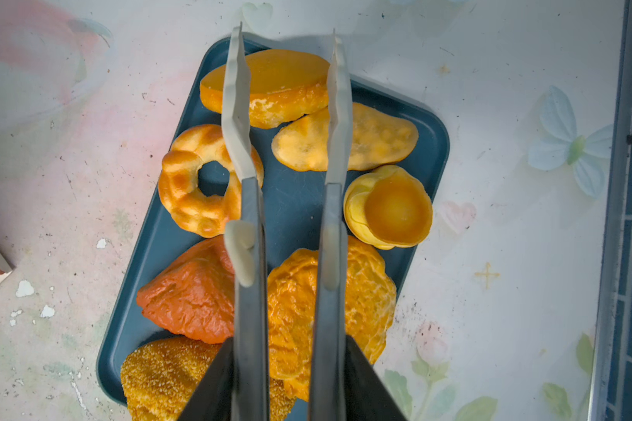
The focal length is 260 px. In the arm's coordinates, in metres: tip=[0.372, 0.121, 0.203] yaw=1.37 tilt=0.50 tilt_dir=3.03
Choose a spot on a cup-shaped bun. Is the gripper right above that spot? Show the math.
Cup-shaped bun: pixel (389, 207)
Where the gripper would land: (282, 350)
Offset right in the image ≈ 0.084 m
Offset up in the image ≈ 0.050 m
Image right, in the arm's axes = (cos(yaw), sin(yaw)) = (cos(1.37), sin(1.37)) = (0.199, 0.980)
Image up, in the arm's axes = (-sin(yaw), cos(yaw)) = (-0.980, 0.199)
Move = offset right × image right + offset up × image up = 0.084 × (0.199, 0.980) + 0.050 × (-0.980, 0.199) = (-0.032, 0.092) m
New position = tip + move = (0.372, 0.121) + (-0.032, 0.092) = (0.340, 0.213) m
Distance to move = √((-0.032)² + 0.092²) = 0.097 m
Lined up (within 0.02 m)? 0.097 ≥ 0.02, so no
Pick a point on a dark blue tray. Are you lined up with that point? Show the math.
Dark blue tray: pixel (289, 198)
Where the gripper would land: (282, 350)
Offset right in the image ≈ -0.001 m
Offset up in the image ≈ 0.059 m
Image right, in the arm's axes = (cos(yaw), sin(yaw)) = (cos(1.37), sin(1.37)) = (0.199, 0.980)
Image up, in the arm's axes = (-sin(yaw), cos(yaw)) = (-0.980, 0.199)
Move = offset right × image right + offset up × image up = -0.001 × (0.199, 0.980) + 0.059 × (-0.980, 0.199) = (-0.058, 0.011) m
New position = tip + move = (0.372, 0.121) + (-0.058, 0.011) = (0.314, 0.132) m
Distance to move = √((-0.058)² + 0.011²) = 0.059 m
Lined up (within 0.02 m)? 0.059 ≥ 0.02, so no
